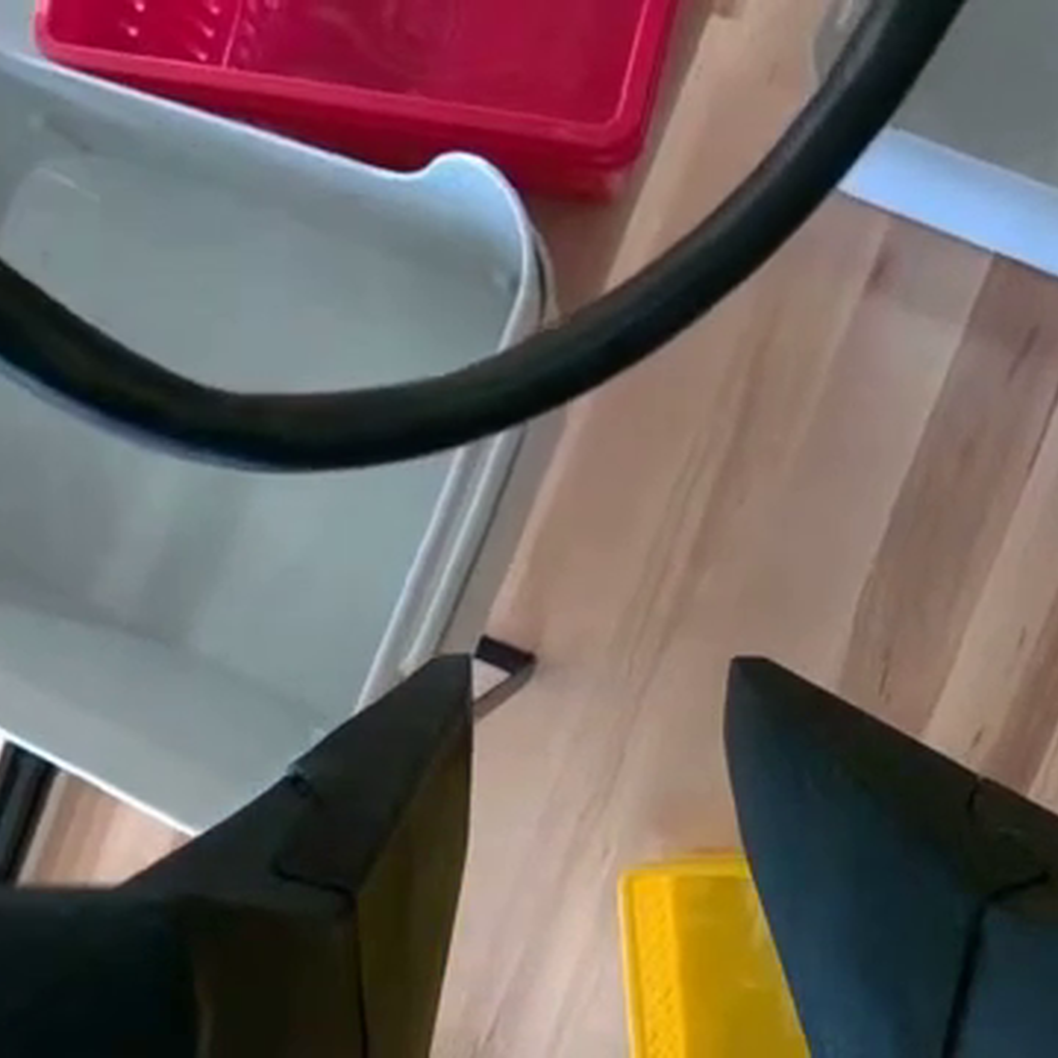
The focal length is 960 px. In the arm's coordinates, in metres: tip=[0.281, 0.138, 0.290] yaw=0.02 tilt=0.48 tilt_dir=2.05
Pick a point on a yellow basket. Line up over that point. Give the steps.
Yellow basket: pixel (709, 997)
Going straight down, the gripper lands at: (717, 636)
Error right in the picture ≈ -0.005 m
Error up in the picture ≈ -0.150 m
Picture right, in the arm's axes = (cos(yaw), sin(yaw)) = (cos(0.02), sin(0.02)) = (1.000, 0.020)
Picture up, in the arm's axes = (-sin(yaw), cos(yaw)) = (-0.020, 1.000)
Move = error right × picture right + error up × picture up = -0.005 × (1.000, 0.020) + (-0.150) × (-0.020, 1.000) = (-0.002, -0.150) m
Target = tip + move = (0.281, 0.138) + (-0.002, -0.150) = (0.279, -0.012) m
Length of the move = √((-0.002)² + (-0.150)²) = 0.150 m
Lined up before the move (within 0.02 m)? 0.150 ≥ 0.02, so no
